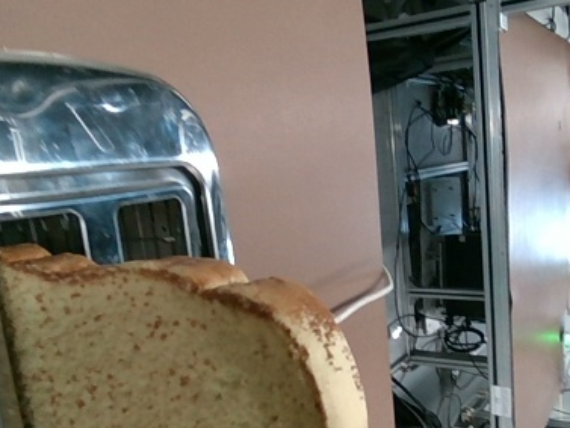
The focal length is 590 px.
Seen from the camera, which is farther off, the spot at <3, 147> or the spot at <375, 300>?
The spot at <375, 300>
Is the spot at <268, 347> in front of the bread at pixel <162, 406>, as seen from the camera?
Yes
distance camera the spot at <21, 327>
19.9 cm
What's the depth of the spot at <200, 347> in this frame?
16.5 cm
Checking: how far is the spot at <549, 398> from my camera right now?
167.4 cm
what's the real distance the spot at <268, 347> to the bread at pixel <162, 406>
4.7 cm
